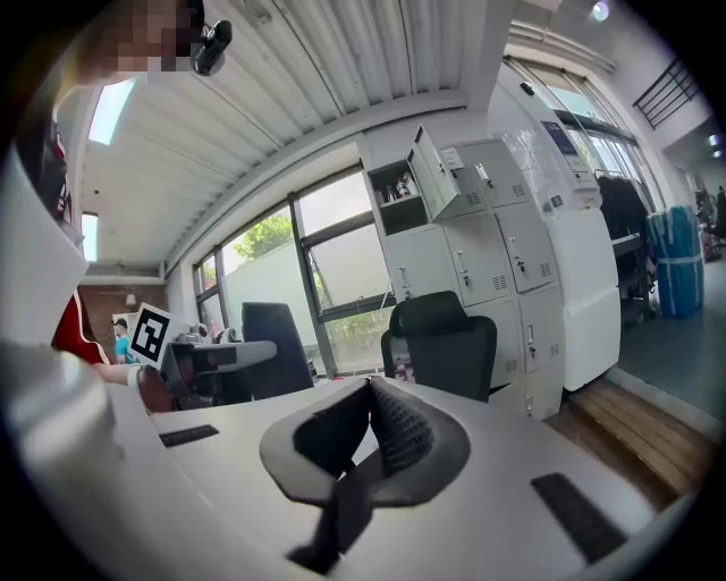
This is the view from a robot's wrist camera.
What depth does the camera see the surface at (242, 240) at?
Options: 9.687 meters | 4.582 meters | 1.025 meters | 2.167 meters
2.167 meters
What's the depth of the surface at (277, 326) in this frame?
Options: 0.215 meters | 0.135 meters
0.215 meters
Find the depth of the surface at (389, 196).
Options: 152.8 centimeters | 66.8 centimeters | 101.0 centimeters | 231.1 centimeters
101.0 centimeters
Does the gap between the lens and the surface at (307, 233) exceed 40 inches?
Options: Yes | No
Yes
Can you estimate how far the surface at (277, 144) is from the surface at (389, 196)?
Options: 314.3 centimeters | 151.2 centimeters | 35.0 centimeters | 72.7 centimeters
151.2 centimeters
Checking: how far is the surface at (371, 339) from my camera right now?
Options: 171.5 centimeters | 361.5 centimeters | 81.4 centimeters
171.5 centimeters
